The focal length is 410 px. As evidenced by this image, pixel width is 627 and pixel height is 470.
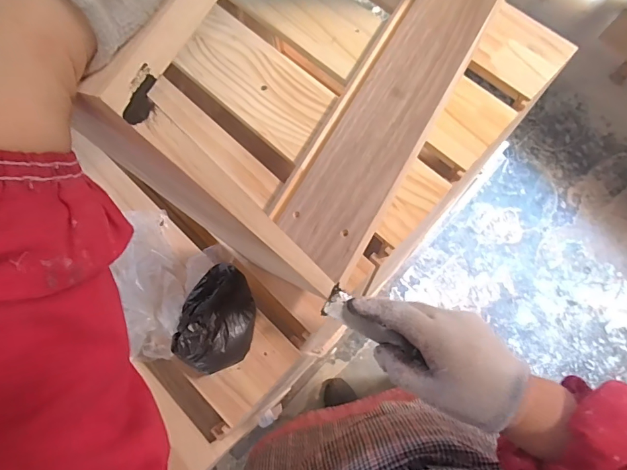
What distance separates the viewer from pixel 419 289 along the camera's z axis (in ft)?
4.514

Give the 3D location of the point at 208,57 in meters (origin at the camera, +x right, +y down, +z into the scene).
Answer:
(-0.130, -0.220, 0.513)

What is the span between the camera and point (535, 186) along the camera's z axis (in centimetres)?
151.1

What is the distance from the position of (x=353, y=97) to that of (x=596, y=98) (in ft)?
5.512

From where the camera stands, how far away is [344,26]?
51.8 cm

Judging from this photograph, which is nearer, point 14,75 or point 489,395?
point 14,75

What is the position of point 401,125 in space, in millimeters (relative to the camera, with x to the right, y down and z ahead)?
(87, -109, 413)

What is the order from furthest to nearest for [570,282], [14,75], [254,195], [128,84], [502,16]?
1. [570,282]
2. [502,16]
3. [254,195]
4. [128,84]
5. [14,75]

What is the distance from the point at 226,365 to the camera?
0.398 meters

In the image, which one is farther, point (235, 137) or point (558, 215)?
point (558, 215)

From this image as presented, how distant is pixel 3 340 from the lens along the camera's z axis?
148mm

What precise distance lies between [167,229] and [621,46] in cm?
183.4

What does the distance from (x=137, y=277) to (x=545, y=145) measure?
1.644 meters

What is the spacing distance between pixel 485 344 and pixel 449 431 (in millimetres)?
145

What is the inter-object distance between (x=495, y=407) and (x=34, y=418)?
289 mm

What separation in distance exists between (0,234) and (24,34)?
6.8cm

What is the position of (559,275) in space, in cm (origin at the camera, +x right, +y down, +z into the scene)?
(84.8, 14.1, 142.9)

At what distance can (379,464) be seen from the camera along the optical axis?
38.0cm

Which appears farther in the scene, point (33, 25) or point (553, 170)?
point (553, 170)

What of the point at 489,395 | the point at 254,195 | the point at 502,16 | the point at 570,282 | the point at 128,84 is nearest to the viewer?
the point at 128,84

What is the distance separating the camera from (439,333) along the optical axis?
0.316m

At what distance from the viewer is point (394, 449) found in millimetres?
392

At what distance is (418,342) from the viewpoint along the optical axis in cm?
32.1
